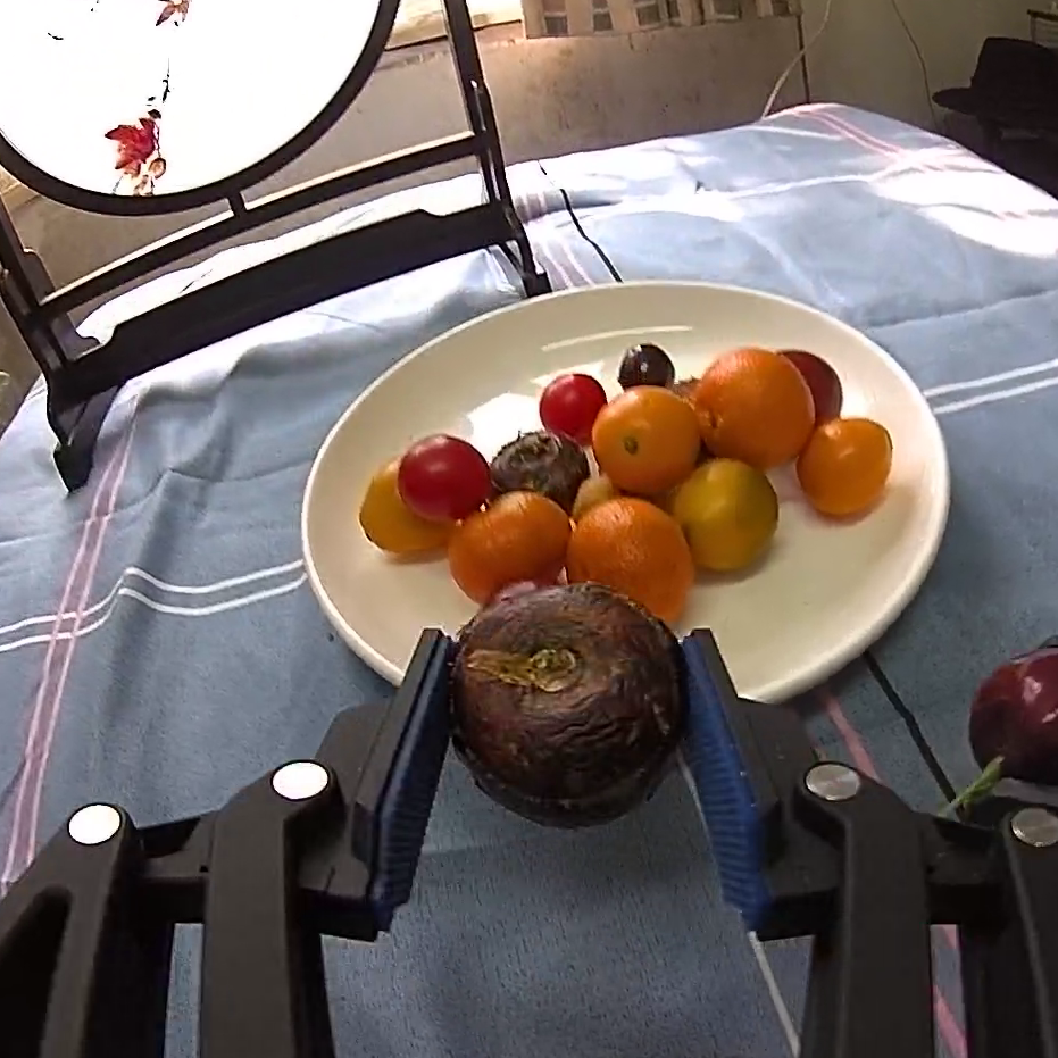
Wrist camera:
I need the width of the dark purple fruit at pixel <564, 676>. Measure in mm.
36 millimeters or so.
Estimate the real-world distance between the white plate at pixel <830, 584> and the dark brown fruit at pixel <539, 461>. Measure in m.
Looks like 0.120 meters.
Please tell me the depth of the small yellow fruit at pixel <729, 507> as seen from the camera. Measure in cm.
Close to 22.7 centimeters.
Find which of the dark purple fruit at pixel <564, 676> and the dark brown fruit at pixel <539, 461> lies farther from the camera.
The dark brown fruit, I'd say.
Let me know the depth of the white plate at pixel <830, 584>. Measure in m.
Maybe 0.230 meters.
